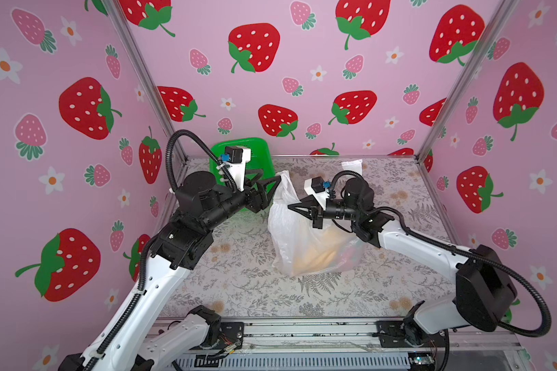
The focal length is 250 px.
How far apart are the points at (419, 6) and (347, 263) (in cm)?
85.2
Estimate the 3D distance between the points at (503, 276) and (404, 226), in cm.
18.6
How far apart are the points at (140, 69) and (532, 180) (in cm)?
128.9
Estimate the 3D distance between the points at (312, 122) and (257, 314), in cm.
79.8
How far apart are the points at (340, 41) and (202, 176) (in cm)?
71.3
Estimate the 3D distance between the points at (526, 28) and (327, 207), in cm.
76.8
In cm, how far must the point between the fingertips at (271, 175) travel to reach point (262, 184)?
9.1
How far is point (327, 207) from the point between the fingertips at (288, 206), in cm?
11.4
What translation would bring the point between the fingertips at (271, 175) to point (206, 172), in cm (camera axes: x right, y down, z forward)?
-11.2, -0.2, -14.7
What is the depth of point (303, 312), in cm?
80.4
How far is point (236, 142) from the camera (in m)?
1.19
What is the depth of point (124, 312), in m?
0.39
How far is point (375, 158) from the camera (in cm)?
124.5
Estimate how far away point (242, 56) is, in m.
0.91
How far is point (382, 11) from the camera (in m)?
0.80
